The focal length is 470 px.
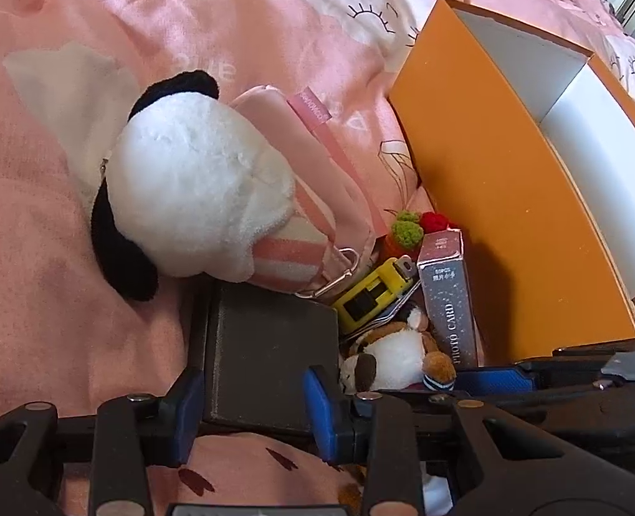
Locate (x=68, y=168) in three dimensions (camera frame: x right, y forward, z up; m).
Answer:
(-0.108, 0.181, 0.040)

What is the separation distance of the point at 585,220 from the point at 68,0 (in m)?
0.358

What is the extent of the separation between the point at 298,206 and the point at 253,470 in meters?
0.113

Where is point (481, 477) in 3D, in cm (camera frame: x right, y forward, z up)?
(2.9, 6.9, -3.7)

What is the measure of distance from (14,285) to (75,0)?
25.2cm

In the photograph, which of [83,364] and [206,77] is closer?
[83,364]

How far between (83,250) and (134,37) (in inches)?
7.68

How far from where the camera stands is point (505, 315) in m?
0.285

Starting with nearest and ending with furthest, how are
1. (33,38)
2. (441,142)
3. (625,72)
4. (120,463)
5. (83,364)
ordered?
1. (120,463)
2. (83,364)
3. (33,38)
4. (441,142)
5. (625,72)

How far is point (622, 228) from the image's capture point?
394mm

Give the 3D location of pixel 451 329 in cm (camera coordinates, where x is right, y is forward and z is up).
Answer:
(7.2, 24.0, -3.8)

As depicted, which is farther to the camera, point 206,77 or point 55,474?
point 206,77

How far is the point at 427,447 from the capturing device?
3.63 inches

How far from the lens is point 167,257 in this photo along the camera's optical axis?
0.609 ft

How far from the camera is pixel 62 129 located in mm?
187

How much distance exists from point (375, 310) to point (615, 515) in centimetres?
20.6

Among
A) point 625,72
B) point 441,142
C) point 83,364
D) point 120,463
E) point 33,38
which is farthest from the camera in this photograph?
point 625,72

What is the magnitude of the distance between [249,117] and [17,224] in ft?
0.472

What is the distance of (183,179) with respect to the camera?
17.7 centimetres

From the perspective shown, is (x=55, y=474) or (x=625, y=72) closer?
(x=55, y=474)

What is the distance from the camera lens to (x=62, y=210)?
16.7cm

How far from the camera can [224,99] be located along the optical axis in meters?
0.296

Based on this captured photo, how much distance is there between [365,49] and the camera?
0.401 m
